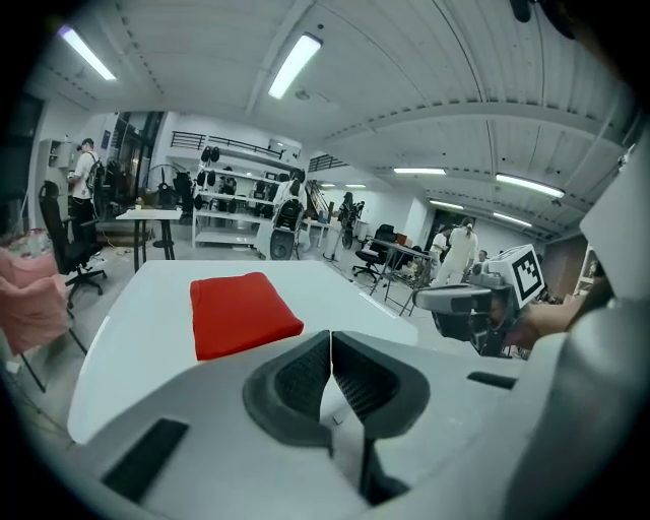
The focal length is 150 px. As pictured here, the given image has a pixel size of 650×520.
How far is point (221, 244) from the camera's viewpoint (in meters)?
2.813

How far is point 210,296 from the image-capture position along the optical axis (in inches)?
11.27

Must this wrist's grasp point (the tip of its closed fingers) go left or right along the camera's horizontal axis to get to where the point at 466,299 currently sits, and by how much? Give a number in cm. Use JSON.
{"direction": "right", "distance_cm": 16.8}

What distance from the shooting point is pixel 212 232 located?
111.83 inches

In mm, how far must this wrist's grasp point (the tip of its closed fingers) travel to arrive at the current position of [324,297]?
408

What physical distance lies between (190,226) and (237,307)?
12.676ft

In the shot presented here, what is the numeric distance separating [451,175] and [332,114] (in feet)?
9.752

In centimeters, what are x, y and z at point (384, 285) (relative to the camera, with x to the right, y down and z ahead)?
(106.9, 55.7, 280.2)

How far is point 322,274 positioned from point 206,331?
1.706ft

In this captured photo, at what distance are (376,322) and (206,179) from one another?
313.6 cm

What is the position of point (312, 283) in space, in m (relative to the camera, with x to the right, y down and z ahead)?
(-0.061, 0.105, 0.582)

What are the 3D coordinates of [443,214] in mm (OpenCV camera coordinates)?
(4510, -1648, 5091)

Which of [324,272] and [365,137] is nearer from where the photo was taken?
[324,272]

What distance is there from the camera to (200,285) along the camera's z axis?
0.300 metres

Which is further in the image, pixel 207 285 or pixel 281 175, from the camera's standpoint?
pixel 281 175

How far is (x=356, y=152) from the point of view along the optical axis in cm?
363.4

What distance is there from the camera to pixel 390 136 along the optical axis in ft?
8.055

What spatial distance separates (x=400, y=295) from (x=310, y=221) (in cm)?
251.0

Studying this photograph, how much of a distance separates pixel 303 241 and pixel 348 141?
8.790 ft

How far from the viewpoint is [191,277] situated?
0.393 m

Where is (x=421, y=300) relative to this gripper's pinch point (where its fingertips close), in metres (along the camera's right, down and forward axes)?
(0.123, 0.008, 0.082)

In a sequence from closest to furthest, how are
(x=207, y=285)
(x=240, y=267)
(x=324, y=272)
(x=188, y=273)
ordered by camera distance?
(x=207, y=285) < (x=188, y=273) < (x=240, y=267) < (x=324, y=272)

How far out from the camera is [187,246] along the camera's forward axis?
225.8 cm

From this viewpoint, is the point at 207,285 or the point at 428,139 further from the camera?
the point at 428,139

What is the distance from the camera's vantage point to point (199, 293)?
0.914ft

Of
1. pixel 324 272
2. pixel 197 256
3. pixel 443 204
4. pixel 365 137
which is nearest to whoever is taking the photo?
pixel 324 272

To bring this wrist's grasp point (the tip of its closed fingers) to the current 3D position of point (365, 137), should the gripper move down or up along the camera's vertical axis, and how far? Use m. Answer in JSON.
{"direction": "up", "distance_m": 2.619}
